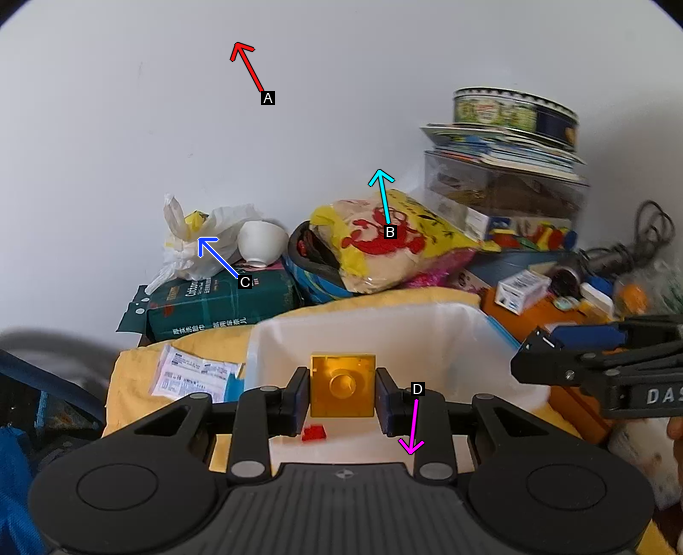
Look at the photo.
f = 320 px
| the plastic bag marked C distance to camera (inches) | 19 |
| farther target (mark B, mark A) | mark B |
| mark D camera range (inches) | 9 |
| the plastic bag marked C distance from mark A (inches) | 16 |
